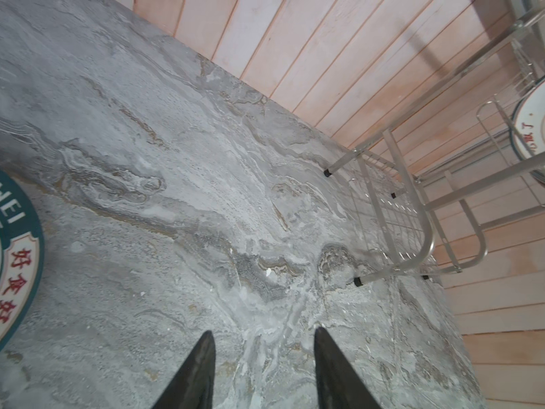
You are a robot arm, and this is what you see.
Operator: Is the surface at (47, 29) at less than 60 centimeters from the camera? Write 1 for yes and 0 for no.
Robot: 1
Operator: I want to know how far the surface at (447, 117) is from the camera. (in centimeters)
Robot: I'd estimate 63 centimeters.
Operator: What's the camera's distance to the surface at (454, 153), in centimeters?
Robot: 75 centimeters or so.
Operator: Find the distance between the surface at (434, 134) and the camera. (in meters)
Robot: The camera is 0.68 meters from the surface at (434, 134).
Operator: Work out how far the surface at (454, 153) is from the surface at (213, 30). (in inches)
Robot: The distance is about 30 inches.
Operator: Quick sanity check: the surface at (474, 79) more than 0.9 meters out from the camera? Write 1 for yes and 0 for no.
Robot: 0
